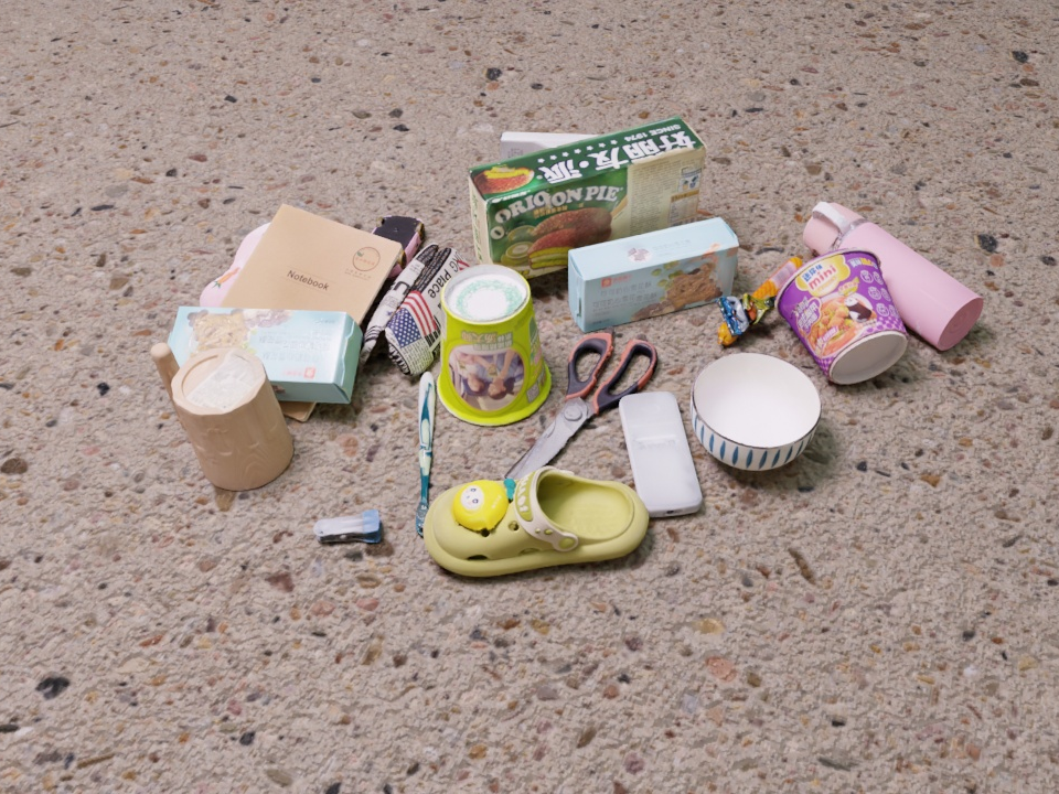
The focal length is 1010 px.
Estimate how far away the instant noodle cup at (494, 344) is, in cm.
94.7
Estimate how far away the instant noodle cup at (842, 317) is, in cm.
98.6
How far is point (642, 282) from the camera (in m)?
1.02
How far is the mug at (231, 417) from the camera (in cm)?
90.1
